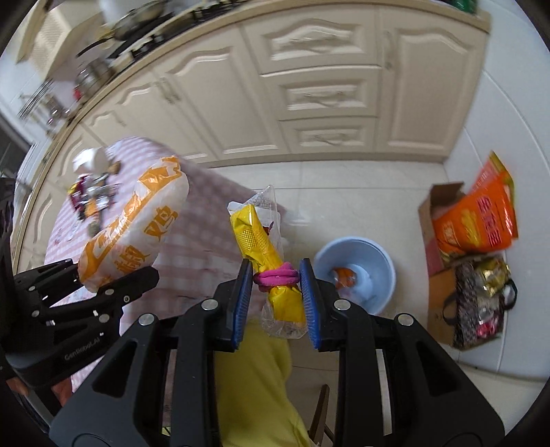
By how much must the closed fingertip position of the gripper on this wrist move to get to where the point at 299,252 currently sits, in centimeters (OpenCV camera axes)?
(9.9, 13.5, 75.5)

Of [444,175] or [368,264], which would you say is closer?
[368,264]

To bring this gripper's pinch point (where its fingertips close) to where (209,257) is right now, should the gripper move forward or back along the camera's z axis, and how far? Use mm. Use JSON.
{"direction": "forward", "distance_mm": 117}

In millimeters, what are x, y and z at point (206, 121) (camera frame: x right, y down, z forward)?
(-320, -413, 875)

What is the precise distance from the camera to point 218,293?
0.294 ft

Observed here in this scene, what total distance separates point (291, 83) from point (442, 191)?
2.331ft

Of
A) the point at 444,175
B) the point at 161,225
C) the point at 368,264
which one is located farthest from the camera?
the point at 444,175

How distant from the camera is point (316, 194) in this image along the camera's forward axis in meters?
0.98

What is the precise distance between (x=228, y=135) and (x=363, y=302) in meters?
0.92

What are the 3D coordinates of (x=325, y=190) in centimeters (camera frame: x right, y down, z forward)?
(22.8, -9.9, 97.4)

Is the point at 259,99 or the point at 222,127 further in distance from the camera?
the point at 222,127

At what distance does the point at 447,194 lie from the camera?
0.66 m

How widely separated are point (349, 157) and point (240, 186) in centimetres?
74.8

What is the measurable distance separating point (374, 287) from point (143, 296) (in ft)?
2.40

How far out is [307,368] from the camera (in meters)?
0.66

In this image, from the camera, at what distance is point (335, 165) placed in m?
1.01

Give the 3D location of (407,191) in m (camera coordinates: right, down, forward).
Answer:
(0.611, -0.097, 0.852)

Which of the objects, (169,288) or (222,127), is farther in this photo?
(222,127)

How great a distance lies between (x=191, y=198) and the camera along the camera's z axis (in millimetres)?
257

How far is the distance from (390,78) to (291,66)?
0.34 metres

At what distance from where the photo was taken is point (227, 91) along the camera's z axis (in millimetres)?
708

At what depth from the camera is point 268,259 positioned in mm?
114

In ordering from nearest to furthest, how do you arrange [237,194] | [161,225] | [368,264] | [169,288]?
1. [161,225]
2. [169,288]
3. [237,194]
4. [368,264]

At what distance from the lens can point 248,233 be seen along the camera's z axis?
0.390 ft

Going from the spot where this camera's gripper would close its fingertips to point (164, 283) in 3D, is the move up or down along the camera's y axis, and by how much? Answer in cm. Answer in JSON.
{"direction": "down", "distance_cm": 3.5}

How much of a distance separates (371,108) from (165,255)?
79.9 centimetres

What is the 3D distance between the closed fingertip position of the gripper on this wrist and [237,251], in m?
0.21
